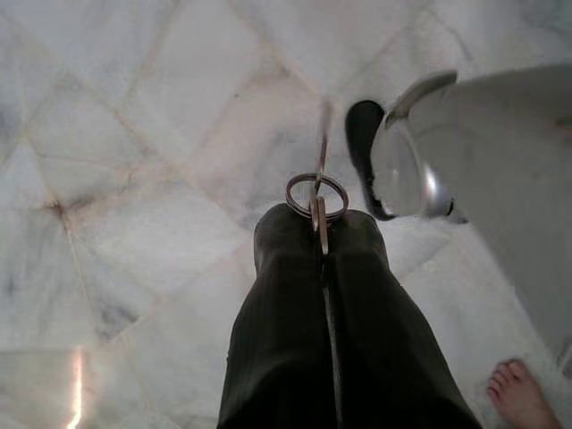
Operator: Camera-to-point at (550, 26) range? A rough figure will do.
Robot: approx. 506 mm
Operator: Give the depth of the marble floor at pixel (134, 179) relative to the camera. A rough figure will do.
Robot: approx. 616 mm
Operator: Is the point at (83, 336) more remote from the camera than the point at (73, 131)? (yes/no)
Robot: yes
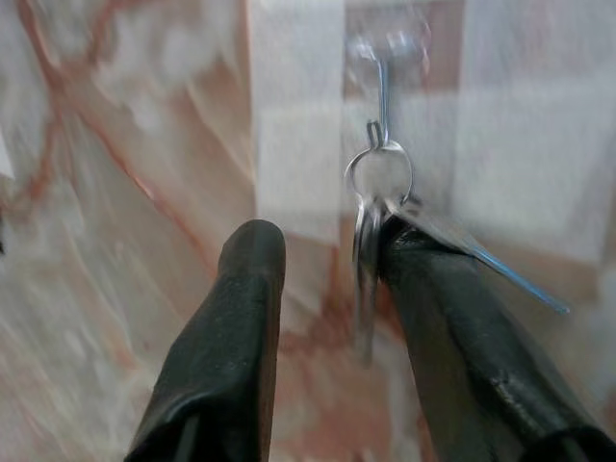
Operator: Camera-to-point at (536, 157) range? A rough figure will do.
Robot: approx. 90 mm
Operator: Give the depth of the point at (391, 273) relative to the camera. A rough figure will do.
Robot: approx. 106 mm
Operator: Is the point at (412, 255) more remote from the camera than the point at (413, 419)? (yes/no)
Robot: no
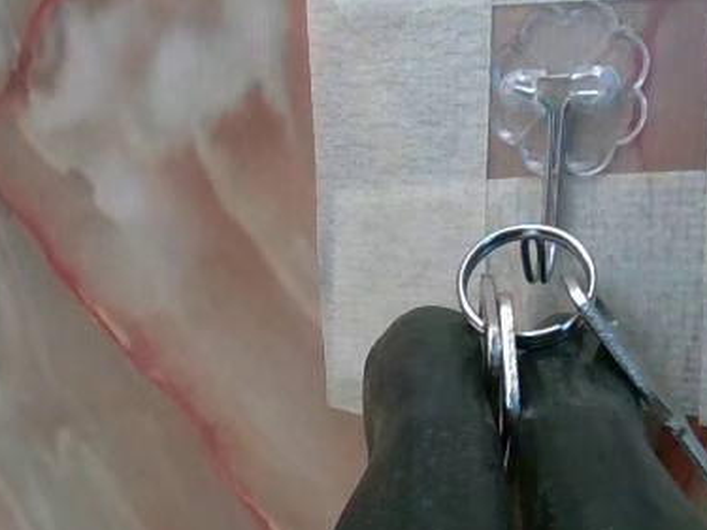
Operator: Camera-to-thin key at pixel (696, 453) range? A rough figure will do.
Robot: approx. 98 mm
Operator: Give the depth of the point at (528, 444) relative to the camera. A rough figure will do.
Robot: approx. 74 mm
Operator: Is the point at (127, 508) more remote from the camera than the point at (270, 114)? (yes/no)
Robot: yes
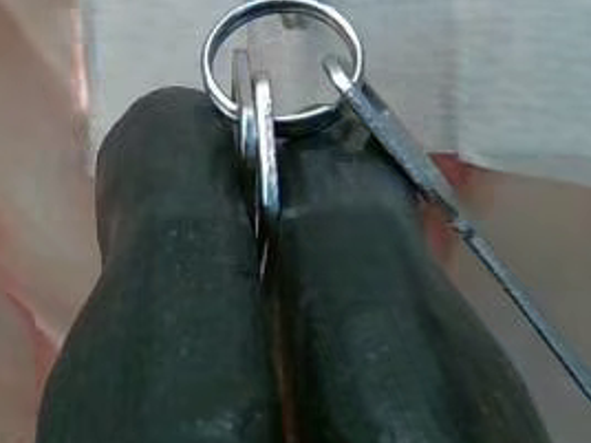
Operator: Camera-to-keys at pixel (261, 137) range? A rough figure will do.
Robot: approx. 93 mm
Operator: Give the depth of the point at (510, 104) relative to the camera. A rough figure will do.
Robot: approx. 123 mm
